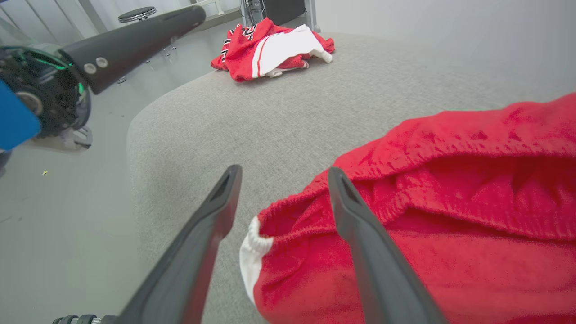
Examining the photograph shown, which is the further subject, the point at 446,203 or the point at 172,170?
the point at 172,170

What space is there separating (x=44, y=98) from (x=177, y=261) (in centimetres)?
11.0

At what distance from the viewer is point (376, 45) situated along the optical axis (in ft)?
1.228

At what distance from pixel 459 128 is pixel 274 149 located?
0.469 feet

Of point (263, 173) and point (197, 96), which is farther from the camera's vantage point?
point (197, 96)

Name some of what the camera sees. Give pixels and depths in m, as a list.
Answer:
- elastic waistband (445, 201): 0.120 m

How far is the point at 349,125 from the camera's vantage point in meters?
0.218

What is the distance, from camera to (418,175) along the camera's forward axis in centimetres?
13.2

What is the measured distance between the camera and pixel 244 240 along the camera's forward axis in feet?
0.505

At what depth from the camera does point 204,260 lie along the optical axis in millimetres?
67

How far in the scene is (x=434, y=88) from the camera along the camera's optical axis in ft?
0.820

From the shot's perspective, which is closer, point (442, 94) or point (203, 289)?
point (203, 289)

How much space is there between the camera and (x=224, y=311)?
0.128 meters

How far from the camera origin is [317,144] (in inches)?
8.10

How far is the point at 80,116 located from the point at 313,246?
0.155 meters

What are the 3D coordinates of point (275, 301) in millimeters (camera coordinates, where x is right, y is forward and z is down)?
(-7, 124, 82)

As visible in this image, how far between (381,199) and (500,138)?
7.3 cm

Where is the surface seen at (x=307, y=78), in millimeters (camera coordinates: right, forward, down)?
(27, 307, -113)
